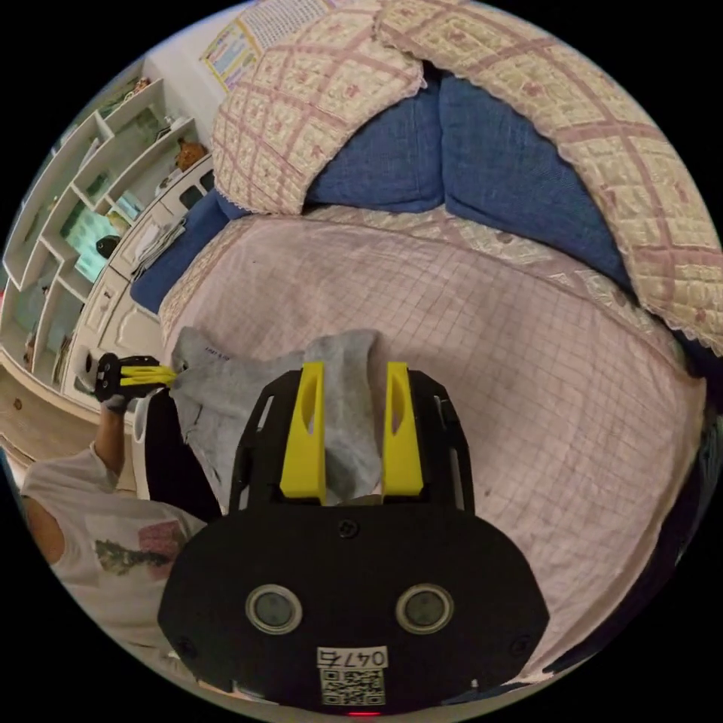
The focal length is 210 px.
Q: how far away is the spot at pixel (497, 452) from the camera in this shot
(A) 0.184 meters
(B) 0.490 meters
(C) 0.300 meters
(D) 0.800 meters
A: A
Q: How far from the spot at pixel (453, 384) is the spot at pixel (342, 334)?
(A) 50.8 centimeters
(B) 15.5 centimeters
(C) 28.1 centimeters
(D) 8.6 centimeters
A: B
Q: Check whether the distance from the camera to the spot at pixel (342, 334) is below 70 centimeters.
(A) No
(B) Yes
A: B
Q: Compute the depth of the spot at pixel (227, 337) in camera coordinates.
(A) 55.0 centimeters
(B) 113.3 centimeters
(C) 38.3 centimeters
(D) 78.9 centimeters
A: C
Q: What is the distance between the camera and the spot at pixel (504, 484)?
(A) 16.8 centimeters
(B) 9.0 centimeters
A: A
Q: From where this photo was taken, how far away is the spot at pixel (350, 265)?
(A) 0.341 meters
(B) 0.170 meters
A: A
